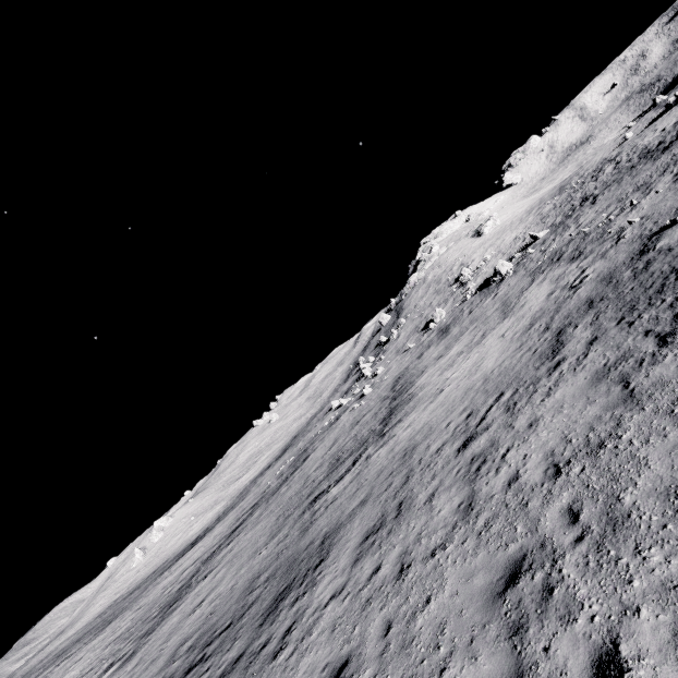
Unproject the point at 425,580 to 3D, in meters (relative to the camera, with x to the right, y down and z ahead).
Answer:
(1.78, 4.95, 7.18)

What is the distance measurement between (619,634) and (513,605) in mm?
1522

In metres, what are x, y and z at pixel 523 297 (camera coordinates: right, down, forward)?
(11.71, -2.64, 22.08)

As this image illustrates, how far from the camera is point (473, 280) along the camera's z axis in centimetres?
4869

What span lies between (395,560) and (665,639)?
5734 millimetres

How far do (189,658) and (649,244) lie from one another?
24.1 metres

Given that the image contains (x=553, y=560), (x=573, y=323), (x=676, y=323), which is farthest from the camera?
(x=573, y=323)

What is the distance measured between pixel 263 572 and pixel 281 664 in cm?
718

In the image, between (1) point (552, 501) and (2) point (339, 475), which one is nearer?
(1) point (552, 501)

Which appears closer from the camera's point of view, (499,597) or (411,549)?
(499,597)

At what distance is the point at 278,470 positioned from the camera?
4256 centimetres

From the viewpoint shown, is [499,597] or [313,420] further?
[313,420]

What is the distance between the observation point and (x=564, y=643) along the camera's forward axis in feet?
14.3

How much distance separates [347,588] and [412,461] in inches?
200

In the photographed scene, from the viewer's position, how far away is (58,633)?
59448mm

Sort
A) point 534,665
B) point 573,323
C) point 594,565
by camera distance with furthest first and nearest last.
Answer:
point 573,323
point 594,565
point 534,665

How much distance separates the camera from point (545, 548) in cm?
571

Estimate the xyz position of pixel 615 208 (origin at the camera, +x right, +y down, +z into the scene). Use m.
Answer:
(18.07, -8.49, 22.75)

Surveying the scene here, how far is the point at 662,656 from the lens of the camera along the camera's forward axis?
11.8ft

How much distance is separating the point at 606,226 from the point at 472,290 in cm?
2264

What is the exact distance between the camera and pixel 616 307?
11645 mm

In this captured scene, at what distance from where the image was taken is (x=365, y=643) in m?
6.94

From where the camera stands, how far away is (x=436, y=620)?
6.12 meters
